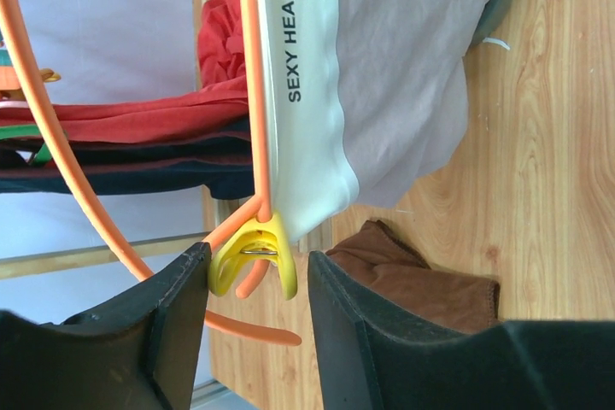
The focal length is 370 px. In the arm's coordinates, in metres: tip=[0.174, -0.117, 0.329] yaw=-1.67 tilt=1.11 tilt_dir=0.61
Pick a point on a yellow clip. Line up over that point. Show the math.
Yellow clip: pixel (276, 243)
Going straight down, the gripper lands at: (269, 252)
Error right in the image ≈ 0.003 m
Error up in the image ≈ 0.004 m
Image right, in the arm's axes = (cos(yaw), sin(yaw)) = (cos(-1.67), sin(-1.67)) = (-0.099, -0.995)
Image up, in the arm's axes = (-sin(yaw), cos(yaw)) = (0.995, -0.099)
Move = error right × image right + error up × image up = 0.003 × (-0.099, -0.995) + 0.004 × (0.995, -0.099) = (0.004, -0.003) m
New position = tip + move = (0.174, -0.117) + (0.004, -0.003) = (0.178, -0.120) m
Length of the move = √(0.004² + (-0.003)²) = 0.005 m
Lined up before moving (within 0.02 m)? 0.005 < 0.02, so yes
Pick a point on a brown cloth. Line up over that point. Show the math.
Brown cloth: pixel (412, 273)
Going straight down, the gripper lands at: (269, 252)
Error right in the image ≈ -0.100 m, ignoring height (the point only appears right of the landing spot because of the viewpoint)
Error up in the image ≈ -0.083 m
Image right, in the arm's axes = (cos(yaw), sin(yaw)) = (cos(-1.67), sin(-1.67)) = (-0.099, -0.995)
Image up, in the arm's axes = (-sin(yaw), cos(yaw)) = (0.995, -0.099)
Move = error right × image right + error up × image up = -0.100 × (-0.099, -0.995) + (-0.083) × (0.995, -0.099) = (-0.073, 0.108) m
New position = tip + move = (0.174, -0.117) + (-0.073, 0.108) = (0.101, -0.009) m
Length of the move = √((-0.073)² + 0.108²) = 0.130 m
Lined up before moving (within 0.02 m)? 0.130 ≥ 0.02, so no
